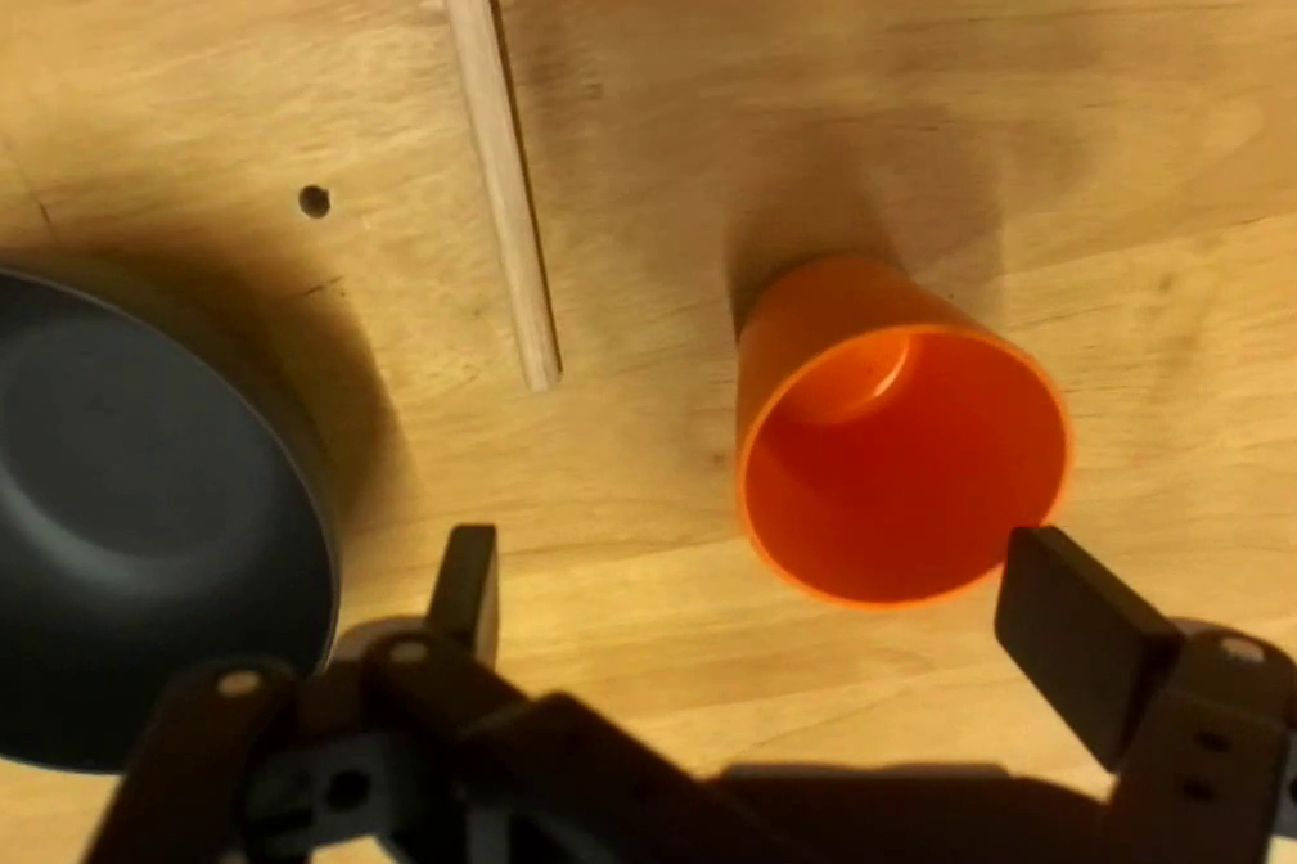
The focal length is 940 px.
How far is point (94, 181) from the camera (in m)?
0.279
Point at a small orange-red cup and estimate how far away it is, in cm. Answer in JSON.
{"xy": [912, 468], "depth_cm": 26.8}
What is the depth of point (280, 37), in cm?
25.8
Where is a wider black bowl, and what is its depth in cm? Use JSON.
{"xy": [126, 430], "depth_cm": 31.8}
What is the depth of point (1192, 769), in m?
0.087
